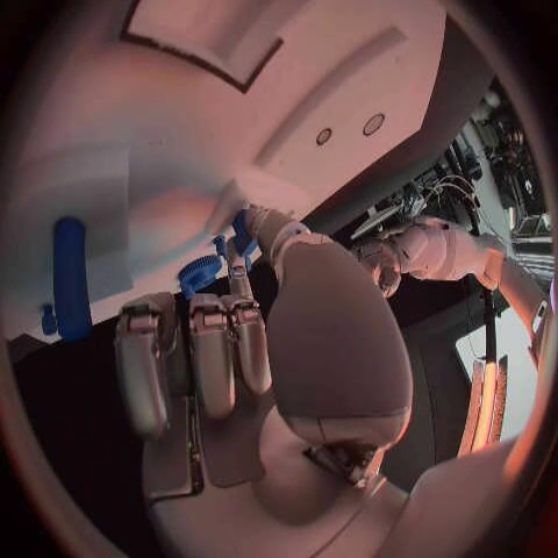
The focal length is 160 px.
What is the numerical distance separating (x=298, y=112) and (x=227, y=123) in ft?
0.131

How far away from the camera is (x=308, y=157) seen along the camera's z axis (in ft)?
0.342

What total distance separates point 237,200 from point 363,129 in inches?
4.45

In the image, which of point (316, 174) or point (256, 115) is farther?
point (316, 174)

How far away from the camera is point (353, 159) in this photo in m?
0.136

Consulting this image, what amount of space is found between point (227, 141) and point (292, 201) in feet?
0.338

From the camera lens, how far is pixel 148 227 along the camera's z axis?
0.083 m

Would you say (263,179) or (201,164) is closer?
(201,164)

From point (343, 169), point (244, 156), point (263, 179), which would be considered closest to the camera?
point (244, 156)

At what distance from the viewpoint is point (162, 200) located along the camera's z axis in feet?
0.246

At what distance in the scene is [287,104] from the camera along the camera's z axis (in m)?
0.063

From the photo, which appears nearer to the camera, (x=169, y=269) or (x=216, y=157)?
(x=216, y=157)

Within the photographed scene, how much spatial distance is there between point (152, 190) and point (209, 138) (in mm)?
39

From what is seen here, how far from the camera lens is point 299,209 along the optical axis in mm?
194

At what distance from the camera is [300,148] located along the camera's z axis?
0.091 m

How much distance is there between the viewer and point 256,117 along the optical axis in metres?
0.065

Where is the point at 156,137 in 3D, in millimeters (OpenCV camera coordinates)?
(-51, -48, 45)

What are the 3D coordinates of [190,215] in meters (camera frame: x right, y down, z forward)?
(-0.064, -0.038, 0.103)

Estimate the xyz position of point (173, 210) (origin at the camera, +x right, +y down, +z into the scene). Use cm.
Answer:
(-6.8, -3.6, 8.9)

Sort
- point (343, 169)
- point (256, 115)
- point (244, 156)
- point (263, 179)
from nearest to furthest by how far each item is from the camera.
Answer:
point (256, 115) < point (244, 156) < point (263, 179) < point (343, 169)

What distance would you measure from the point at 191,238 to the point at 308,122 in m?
0.121

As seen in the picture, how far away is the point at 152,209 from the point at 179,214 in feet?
0.070

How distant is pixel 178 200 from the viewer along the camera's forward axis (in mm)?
84
